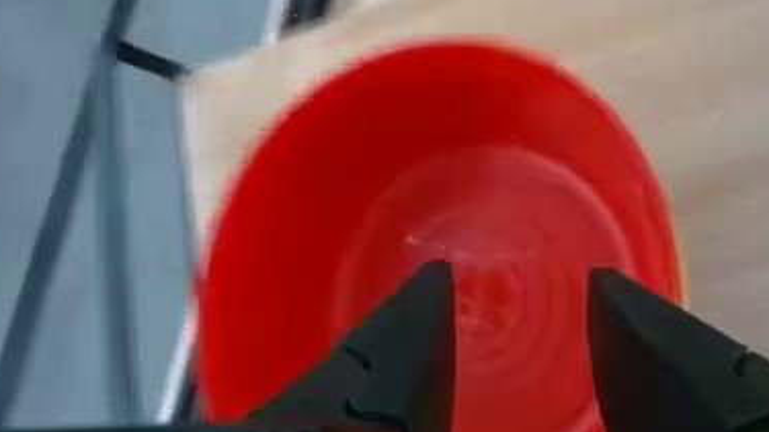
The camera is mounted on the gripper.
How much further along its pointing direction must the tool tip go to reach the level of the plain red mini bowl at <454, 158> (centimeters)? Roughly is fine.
~8 cm
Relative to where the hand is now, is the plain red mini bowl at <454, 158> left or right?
Left
